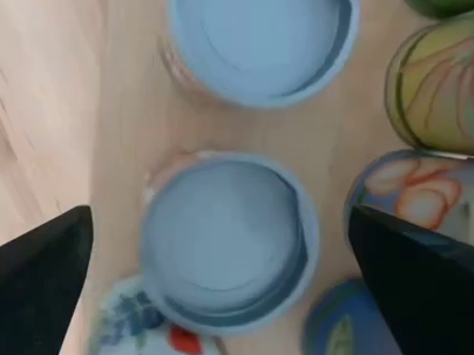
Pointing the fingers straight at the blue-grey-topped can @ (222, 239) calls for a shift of 0 centimetres left and 2 centimetres down.
